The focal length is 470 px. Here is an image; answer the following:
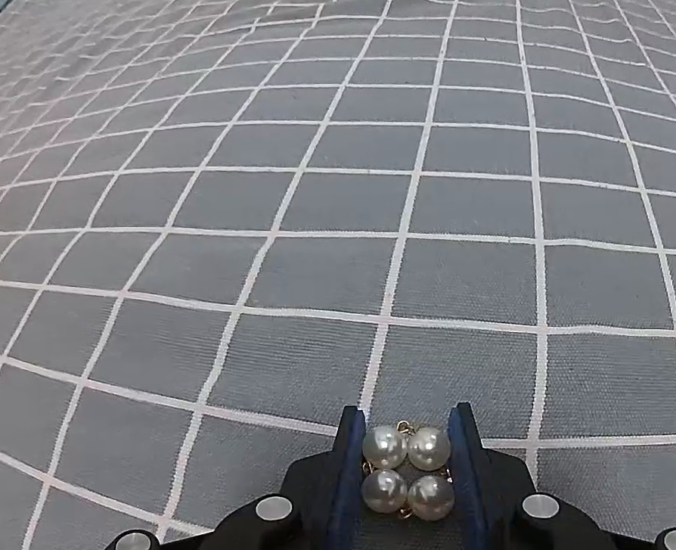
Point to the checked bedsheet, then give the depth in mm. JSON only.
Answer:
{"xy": [408, 178], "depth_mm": 187}

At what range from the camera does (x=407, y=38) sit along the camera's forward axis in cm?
27.7

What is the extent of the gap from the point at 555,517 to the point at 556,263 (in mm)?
105

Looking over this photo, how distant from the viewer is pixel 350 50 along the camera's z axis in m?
0.27

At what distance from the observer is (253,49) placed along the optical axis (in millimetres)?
296

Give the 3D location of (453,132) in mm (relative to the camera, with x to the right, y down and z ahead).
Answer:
(52, -67, 205)

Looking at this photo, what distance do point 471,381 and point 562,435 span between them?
31 millimetres

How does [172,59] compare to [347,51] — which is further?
[172,59]

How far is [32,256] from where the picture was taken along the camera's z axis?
195 mm

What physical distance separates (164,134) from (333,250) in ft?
0.46

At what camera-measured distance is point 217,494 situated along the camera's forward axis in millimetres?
117

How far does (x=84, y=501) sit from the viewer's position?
0.12 metres

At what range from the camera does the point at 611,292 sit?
138mm

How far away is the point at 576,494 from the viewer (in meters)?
0.10

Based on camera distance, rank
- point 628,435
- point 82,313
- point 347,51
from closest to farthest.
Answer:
point 628,435
point 82,313
point 347,51

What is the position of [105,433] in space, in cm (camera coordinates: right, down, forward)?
(-7.8, 4.9, 13.3)

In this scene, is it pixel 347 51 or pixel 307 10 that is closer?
pixel 347 51

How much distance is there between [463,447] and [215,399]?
0.08 metres
